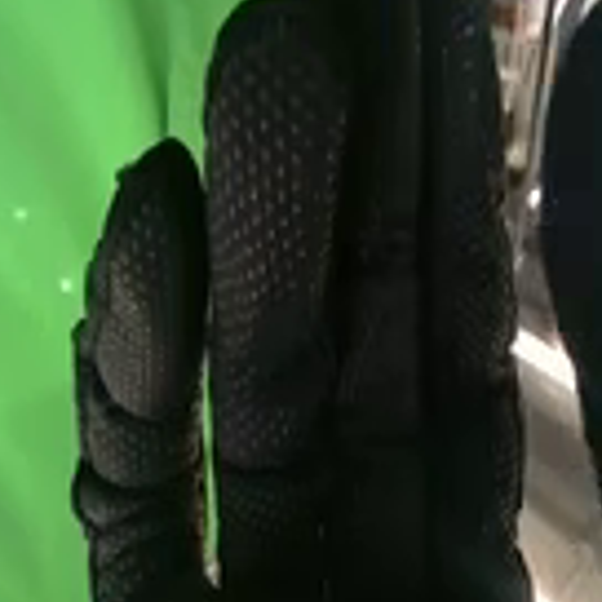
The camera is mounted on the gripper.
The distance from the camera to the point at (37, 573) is 127.7 cm.
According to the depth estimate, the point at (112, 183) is 120.8 cm from the camera.
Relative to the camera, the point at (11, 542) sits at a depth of 121.4 cm.
